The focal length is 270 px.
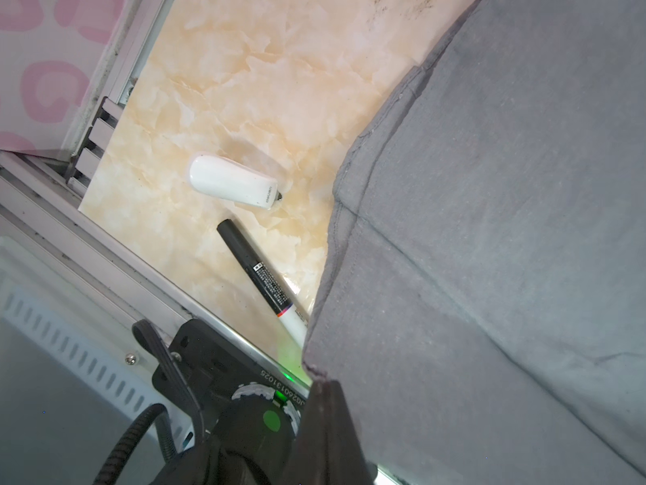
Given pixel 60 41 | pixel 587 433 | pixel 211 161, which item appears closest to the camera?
pixel 211 161

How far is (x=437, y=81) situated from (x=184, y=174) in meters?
0.208

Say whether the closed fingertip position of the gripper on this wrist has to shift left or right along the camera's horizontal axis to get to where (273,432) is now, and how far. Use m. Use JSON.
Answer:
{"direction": "left", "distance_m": 0.035}

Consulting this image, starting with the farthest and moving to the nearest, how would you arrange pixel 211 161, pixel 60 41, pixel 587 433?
pixel 60 41
pixel 587 433
pixel 211 161

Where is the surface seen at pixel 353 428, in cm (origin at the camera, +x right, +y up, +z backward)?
(0.8, -4.6, -7.1)

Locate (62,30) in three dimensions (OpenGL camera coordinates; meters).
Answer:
(-0.225, 0.172, -0.235)

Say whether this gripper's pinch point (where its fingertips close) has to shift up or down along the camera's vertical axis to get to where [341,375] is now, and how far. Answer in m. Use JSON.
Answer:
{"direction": "down", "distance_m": 0.048}

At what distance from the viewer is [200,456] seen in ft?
0.468

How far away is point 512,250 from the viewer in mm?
197

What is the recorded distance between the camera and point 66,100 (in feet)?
0.874

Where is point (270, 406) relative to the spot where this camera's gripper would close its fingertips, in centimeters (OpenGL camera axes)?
(-4.1, -7.0, -12.0)

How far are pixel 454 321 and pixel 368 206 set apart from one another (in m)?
0.106

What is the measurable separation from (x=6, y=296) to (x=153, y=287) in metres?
0.147

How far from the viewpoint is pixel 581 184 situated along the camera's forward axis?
18.8 centimetres

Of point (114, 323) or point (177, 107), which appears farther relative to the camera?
point (114, 323)

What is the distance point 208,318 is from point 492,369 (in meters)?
0.233

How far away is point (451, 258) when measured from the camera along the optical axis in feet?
0.659

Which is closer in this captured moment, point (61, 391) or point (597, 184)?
point (597, 184)

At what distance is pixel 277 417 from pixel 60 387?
0.715ft

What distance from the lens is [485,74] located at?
0.622 ft

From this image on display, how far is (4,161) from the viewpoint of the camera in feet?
0.802

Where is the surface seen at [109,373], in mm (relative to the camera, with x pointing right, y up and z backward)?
(-196, -112, -249)

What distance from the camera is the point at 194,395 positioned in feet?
0.765

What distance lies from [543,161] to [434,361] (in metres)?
0.156

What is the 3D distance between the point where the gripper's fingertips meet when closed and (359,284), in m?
0.122

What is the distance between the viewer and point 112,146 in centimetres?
23.1

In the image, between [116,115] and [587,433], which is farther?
[116,115]
